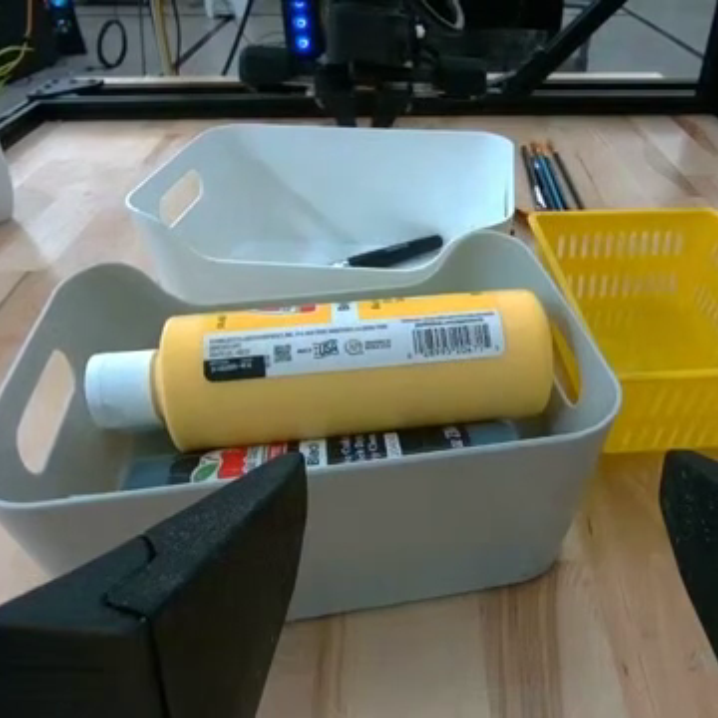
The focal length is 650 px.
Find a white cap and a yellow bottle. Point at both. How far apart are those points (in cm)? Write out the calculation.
White cap: at (118, 369), depth ≈ 22.6 cm
Yellow bottle: at (318, 369), depth ≈ 22.1 cm
Offset across the image ≈ 7.1 cm
Depth offset = 22.6 − 22.1 = 0.5 cm
Total distance = √(offset across the image² + depth offset²) = √(7.1² + 0.5²) = 7.1 cm
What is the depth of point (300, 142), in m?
0.418
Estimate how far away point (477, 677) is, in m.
0.214
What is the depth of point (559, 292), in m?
0.249
